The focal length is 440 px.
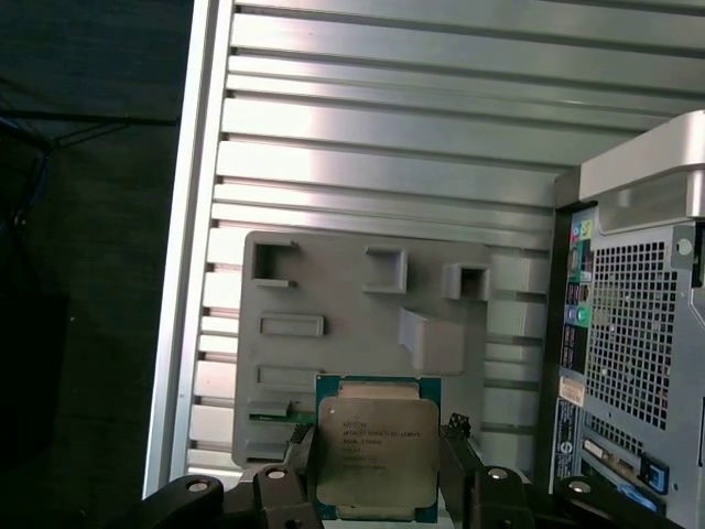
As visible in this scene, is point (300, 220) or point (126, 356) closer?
point (300, 220)

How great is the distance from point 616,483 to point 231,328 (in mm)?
323

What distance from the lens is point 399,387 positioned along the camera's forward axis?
165 millimetres

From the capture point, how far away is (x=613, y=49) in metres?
0.40

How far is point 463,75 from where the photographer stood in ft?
1.30

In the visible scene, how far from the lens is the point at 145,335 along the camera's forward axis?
1.22 m

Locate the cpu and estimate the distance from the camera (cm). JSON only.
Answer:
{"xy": [378, 446], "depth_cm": 15.3}

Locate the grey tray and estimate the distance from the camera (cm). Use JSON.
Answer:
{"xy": [331, 292], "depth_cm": 38.5}

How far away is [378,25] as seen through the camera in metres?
0.40

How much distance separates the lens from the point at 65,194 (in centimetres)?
123.4

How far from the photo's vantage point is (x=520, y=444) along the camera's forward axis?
38.9cm

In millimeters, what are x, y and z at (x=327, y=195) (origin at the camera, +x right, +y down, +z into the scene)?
(-21, -68, 396)

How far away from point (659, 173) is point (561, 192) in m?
0.12

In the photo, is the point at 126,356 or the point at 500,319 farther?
the point at 126,356

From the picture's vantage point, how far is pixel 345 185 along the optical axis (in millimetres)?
396

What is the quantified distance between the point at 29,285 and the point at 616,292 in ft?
4.66

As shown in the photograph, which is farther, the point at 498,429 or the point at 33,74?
the point at 33,74

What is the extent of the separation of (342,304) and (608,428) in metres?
0.22

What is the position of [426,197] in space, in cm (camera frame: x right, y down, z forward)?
(6.8, -6.6, 39.5)
